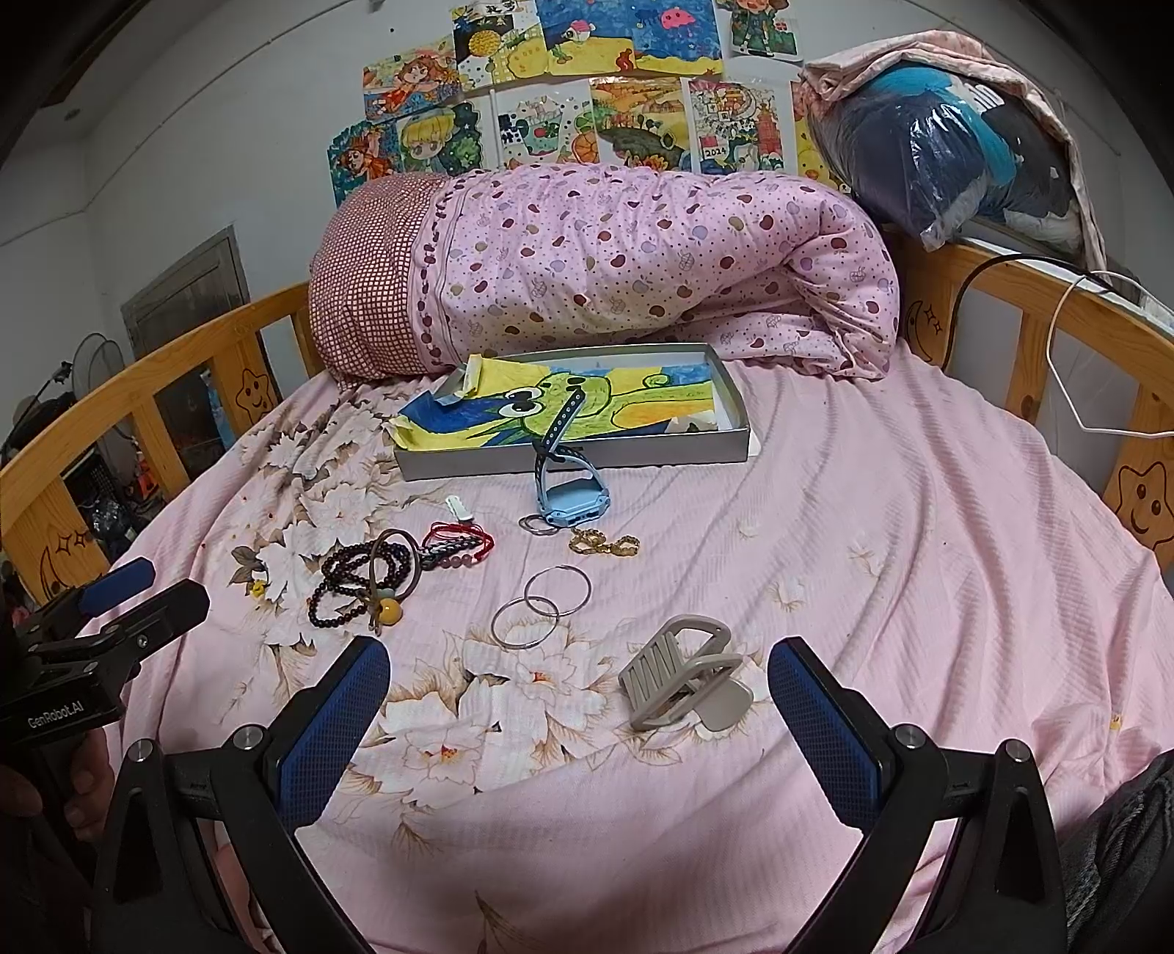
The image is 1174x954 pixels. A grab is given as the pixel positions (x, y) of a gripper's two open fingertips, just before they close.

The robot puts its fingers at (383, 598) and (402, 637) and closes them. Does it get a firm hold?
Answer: No

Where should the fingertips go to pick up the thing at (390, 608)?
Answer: [[368, 637], [405, 594]]

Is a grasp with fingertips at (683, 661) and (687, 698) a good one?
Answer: No

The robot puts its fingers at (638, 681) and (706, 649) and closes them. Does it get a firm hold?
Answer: No

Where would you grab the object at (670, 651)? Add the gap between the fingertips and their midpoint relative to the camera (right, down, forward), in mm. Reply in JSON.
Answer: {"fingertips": [[682, 635], [688, 729]], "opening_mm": 58, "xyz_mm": [53, 84, 210]}

